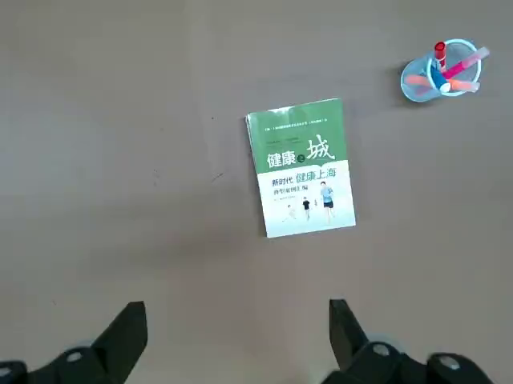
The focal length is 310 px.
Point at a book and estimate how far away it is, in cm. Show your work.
Location: (298, 142)
Endpoints: (293, 106), (311, 231)
Size in pixels = √((311 - 293)² + (231 - 106)²) = 126 px
True size ≈ 23.9 cm
Depth = focal length × true size / size in pixels = 310 × 23.9 / 126 = 58.8 cm
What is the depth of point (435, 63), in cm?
52.4
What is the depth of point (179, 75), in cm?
59.5
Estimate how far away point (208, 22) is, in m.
0.58
